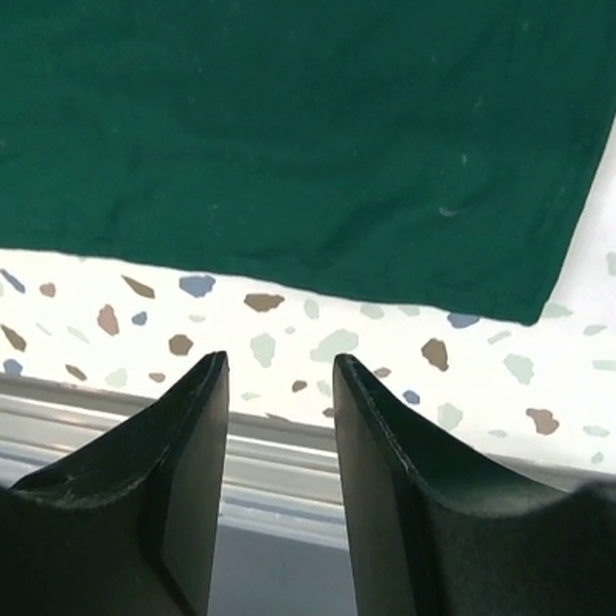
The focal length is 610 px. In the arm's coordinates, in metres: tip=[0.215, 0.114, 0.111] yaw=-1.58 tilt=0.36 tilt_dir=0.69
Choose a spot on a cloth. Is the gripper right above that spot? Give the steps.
Cloth: pixel (359, 109)
Where the gripper would land: (343, 193)
Offset right in the image ~ 0.004 m
Offset up in the image ~ 0.033 m
Image right, in the arm's axes = (cos(yaw), sin(yaw)) = (cos(-1.58), sin(-1.58)) = (-0.009, -1.000)
Image up, in the arm's axes = (-sin(yaw), cos(yaw)) = (1.000, -0.009)
Move = offset right * image right + offset up * image up = 0.004 * (-0.009, -1.000) + 0.033 * (1.000, -0.009) = (0.033, -0.004) m
Goal = tip + move = (0.215, 0.114) + (0.033, -0.004) = (0.248, 0.110) m
Distance to move = sqrt(0.033**2 + (-0.004)**2) = 0.033 m
Lined up (within 0.02 m)? 0.033 >= 0.02, so no
